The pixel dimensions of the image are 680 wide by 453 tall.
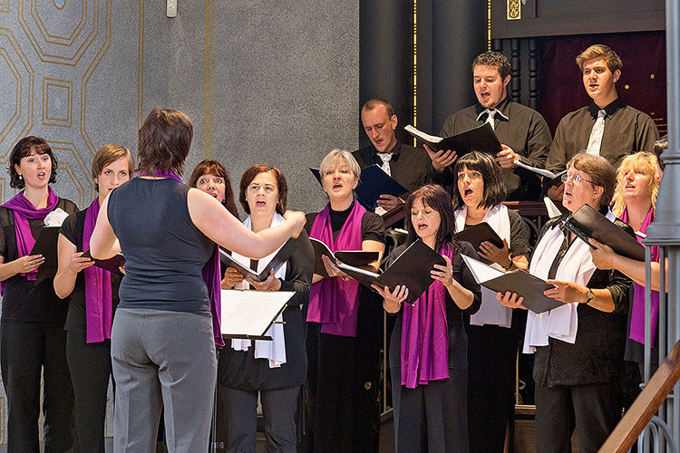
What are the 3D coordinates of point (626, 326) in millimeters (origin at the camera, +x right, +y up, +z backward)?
(1179, -412, -6963)

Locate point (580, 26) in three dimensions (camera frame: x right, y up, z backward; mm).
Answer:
(1731, 1438, -12182)

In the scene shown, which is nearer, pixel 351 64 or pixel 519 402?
pixel 519 402

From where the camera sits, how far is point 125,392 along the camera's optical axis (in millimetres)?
5193

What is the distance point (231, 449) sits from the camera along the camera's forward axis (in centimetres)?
723

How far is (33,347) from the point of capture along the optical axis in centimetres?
841

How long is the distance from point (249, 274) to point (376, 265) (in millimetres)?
1283

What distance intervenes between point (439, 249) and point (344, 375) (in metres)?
1.11

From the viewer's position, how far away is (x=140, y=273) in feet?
17.1

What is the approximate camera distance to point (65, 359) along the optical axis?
856cm

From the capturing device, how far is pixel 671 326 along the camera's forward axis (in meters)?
5.20

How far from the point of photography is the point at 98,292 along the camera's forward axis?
8.31m

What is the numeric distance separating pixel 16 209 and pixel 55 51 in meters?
2.97

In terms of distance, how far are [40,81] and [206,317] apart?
629 cm

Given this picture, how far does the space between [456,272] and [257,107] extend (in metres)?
5.56

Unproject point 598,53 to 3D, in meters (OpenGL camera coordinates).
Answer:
(1.42, 0.95, -9.29)

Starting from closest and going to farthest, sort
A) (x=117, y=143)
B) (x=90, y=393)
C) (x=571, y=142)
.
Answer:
(x=90, y=393) < (x=571, y=142) < (x=117, y=143)

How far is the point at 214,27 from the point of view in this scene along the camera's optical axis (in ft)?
42.9

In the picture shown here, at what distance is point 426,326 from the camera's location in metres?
7.43

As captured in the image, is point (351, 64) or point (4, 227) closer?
point (4, 227)

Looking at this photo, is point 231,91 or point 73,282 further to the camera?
point 231,91

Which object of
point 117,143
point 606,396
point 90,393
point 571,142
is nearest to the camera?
point 606,396

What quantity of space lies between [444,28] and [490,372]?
4.32 meters
